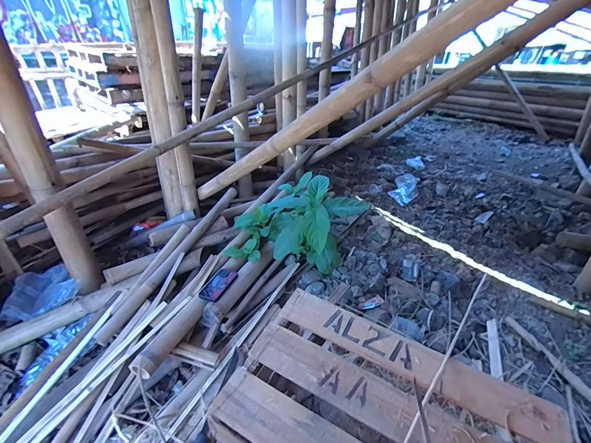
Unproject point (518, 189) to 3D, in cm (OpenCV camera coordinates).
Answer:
(162.9, -23.1, 215.7)

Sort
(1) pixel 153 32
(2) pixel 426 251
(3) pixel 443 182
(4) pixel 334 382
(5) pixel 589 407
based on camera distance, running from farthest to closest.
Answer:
1. (3) pixel 443 182
2. (2) pixel 426 251
3. (1) pixel 153 32
4. (5) pixel 589 407
5. (4) pixel 334 382

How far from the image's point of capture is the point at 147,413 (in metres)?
0.909

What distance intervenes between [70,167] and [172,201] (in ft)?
1.466

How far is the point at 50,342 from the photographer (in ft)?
3.393

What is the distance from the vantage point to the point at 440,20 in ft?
1.866

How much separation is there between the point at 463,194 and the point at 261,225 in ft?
4.976

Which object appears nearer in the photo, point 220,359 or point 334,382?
point 334,382

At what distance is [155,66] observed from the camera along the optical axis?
1223 mm

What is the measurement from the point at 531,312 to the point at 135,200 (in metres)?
1.882

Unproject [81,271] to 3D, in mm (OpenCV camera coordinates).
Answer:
(-876, 206, 1210)

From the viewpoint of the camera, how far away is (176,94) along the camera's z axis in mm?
1223

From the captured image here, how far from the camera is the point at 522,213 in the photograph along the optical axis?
1801 mm

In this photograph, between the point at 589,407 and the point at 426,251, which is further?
the point at 426,251

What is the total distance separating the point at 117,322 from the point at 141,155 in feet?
2.042

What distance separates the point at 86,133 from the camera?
65.50 inches

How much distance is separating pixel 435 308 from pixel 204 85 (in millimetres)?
2390

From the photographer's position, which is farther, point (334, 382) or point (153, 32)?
point (153, 32)

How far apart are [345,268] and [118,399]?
3.327ft

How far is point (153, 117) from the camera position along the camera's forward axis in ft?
4.359

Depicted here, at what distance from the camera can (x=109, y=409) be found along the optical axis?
2.757 feet

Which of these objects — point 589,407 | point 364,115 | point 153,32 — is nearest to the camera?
point 589,407

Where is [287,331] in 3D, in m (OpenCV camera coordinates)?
(-0.018, 0.254, 0.682)
